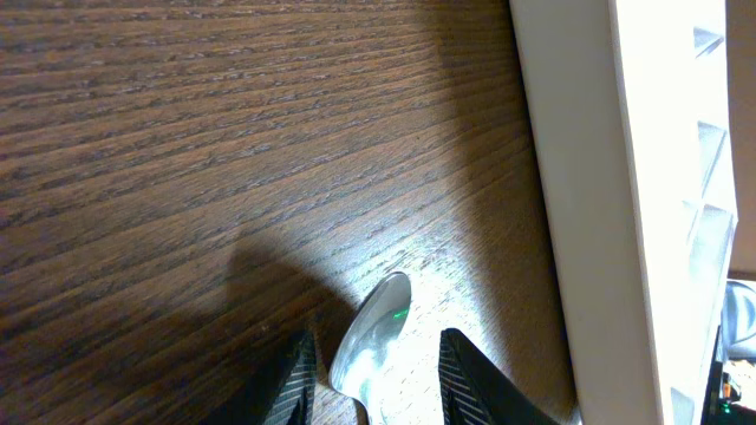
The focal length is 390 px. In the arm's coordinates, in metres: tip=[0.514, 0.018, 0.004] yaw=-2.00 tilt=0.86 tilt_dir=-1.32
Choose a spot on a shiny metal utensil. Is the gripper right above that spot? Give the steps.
Shiny metal utensil: pixel (369, 342)
Where the gripper would land: (351, 340)
Offset right in the image ≈ 0.007 m
Offset up in the image ≈ -0.002 m
Image right, in the arm's axes = (cos(yaw), sin(yaw)) = (cos(-2.00), sin(-2.00)) = (-0.416, -0.909)
Image up, in the arm's axes = (-sin(yaw), cos(yaw)) = (0.909, -0.416)
Move = offset right × image right + offset up × image up = 0.007 × (-0.416, -0.909) + (-0.002) × (0.909, -0.416) = (-0.005, -0.006) m
Goal = tip + move = (0.514, 0.018) + (-0.005, -0.006) = (0.509, 0.012) m
Length of the move = √((-0.005)² + (-0.006)²) = 0.008 m
Lined up (within 0.02 m)? 0.008 < 0.02, so yes
